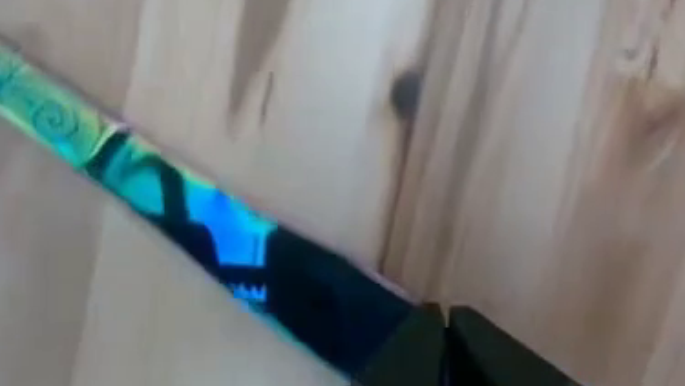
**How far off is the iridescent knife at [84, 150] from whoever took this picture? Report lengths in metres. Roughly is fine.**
It's 0.11 metres away.

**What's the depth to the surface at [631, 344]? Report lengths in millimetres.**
I'd say 119 millimetres.

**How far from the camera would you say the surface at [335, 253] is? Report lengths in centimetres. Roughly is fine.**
Somewhere near 11 centimetres.

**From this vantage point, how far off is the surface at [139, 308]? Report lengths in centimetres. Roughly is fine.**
The surface at [139, 308] sits about 12 centimetres away.

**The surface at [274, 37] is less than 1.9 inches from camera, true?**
no

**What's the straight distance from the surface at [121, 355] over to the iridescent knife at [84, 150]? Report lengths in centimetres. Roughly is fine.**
Looks like 4 centimetres.

